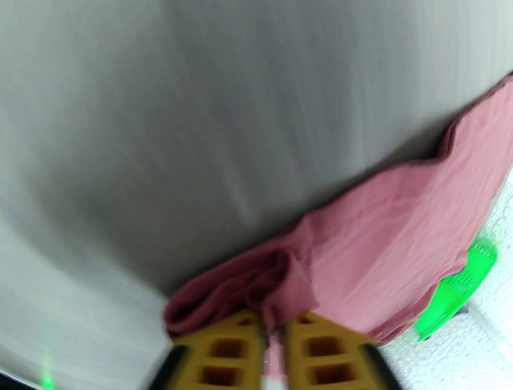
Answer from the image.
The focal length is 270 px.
How far is the pink cloth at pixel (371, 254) beyond where the jaws currently end, along the gripper axis?
A. 4.5 centimetres
B. 2.4 centimetres
C. 1.2 centimetres
Answer: A. 4.5 centimetres
The pink cloth right of the gripper?
A. No
B. Yes
Answer: B. Yes
